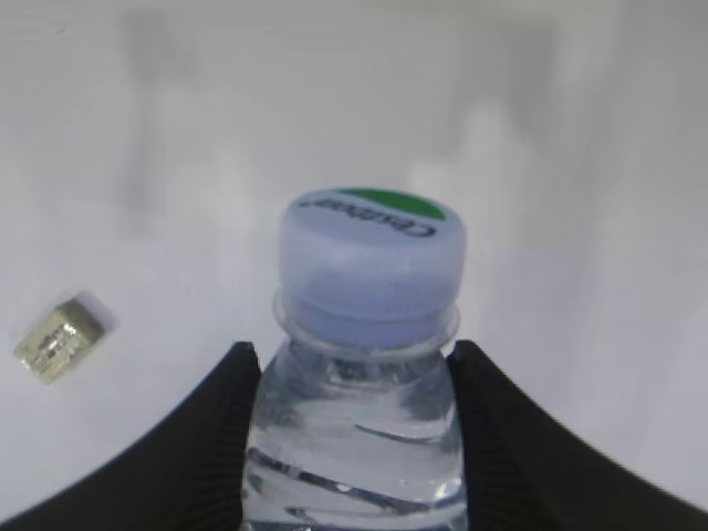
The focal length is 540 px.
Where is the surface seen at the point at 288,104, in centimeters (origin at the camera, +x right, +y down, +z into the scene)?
(-2.7, -5.5, 21.2)

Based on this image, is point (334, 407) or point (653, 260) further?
point (653, 260)

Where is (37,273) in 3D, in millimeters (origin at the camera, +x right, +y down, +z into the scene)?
(-142, 13, 243)

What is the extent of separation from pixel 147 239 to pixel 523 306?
160 millimetres

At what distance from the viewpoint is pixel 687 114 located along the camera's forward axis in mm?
197

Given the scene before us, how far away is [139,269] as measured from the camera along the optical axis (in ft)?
0.777

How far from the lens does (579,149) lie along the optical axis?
204 millimetres

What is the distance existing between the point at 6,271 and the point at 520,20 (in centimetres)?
23.9

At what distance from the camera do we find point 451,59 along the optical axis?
7.92 inches

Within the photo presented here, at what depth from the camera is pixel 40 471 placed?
0.270 meters

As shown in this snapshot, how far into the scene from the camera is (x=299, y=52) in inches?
8.13

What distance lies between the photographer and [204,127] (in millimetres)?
218

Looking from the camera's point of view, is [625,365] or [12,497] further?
[12,497]

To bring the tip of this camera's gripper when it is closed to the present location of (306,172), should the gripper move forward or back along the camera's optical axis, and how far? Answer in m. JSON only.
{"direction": "forward", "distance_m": 0.097}

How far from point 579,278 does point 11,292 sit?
246 mm

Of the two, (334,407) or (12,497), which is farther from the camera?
(12,497)

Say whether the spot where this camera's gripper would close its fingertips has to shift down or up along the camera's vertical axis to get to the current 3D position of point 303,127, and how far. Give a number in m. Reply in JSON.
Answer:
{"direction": "up", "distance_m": 0.071}

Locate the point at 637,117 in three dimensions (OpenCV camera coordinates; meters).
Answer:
(0.102, -0.046, 0.199)

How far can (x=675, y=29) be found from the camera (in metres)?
0.190

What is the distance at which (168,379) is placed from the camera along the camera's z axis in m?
0.249

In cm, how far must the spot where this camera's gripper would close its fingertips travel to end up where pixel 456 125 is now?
11.8

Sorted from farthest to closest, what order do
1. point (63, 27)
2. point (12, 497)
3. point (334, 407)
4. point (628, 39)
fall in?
point (12, 497) → point (63, 27) → point (628, 39) → point (334, 407)

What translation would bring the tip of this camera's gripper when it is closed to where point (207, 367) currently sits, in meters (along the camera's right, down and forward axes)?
(-0.066, 0.030, 0.125)

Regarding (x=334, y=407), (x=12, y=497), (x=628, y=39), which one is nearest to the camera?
(x=334, y=407)

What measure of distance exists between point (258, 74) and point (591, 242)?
0.475 ft

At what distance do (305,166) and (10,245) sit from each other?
13.8 cm

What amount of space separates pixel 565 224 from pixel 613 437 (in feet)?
0.316
